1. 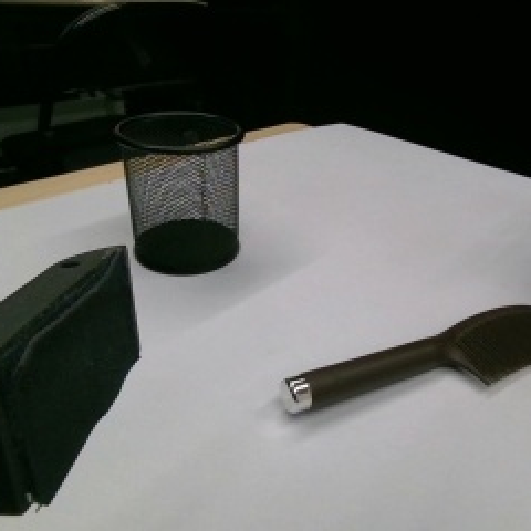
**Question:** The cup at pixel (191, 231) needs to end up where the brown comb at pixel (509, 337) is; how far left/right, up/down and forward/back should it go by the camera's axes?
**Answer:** 21.9 cm to the right; 7.3 cm down; 2.4 cm back.

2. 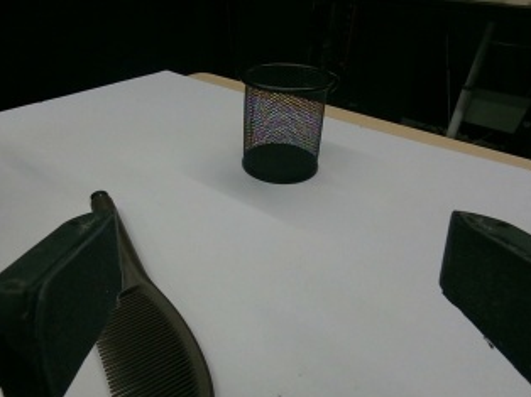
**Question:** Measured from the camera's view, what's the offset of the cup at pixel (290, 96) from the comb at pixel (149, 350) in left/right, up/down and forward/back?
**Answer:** 9.3 cm to the right; 17.7 cm up; 11.2 cm forward.

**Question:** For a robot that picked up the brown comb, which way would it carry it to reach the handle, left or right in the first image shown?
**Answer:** Left.

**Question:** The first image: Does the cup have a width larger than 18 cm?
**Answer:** No.

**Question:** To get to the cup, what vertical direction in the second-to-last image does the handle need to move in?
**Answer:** Up.

